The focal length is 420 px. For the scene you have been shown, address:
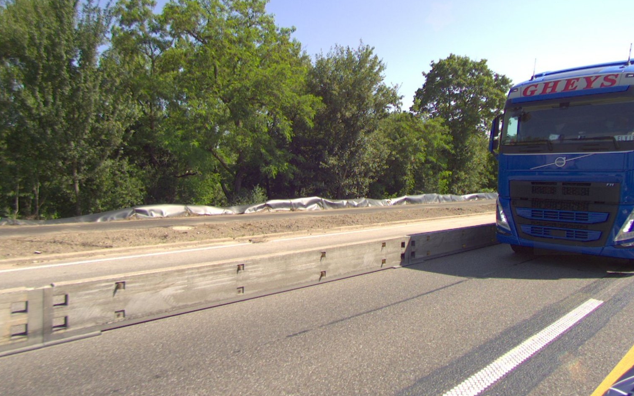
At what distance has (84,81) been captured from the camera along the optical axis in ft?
43.0

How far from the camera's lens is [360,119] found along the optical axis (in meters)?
22.1

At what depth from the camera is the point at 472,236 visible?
9.71 metres

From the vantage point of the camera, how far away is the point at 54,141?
594 inches

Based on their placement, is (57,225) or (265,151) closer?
(57,225)

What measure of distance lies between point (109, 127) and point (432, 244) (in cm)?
1134

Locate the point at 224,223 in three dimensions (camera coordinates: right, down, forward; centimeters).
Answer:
(-268, 69, 1188)

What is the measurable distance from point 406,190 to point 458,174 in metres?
7.90

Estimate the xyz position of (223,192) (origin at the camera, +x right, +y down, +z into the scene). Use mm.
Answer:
(-4526, -264, 19969)

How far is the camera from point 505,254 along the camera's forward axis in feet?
29.9

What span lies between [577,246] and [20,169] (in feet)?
50.4

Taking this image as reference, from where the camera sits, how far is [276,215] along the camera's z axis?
14.8 meters

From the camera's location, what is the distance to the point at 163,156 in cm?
1923

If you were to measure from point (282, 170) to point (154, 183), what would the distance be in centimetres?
588

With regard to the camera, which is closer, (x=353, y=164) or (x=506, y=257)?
(x=506, y=257)

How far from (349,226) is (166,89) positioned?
38.4 feet

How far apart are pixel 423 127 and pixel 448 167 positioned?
7826mm

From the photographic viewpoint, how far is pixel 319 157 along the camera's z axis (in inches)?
911

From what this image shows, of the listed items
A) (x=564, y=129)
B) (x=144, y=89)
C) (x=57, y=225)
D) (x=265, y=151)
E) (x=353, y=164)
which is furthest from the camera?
(x=353, y=164)

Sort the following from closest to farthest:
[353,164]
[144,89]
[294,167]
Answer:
[144,89] → [294,167] → [353,164]

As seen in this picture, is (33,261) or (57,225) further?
(57,225)

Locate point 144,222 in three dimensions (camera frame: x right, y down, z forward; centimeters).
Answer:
(-494, 68, 1165)

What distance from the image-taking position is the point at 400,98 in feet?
80.6
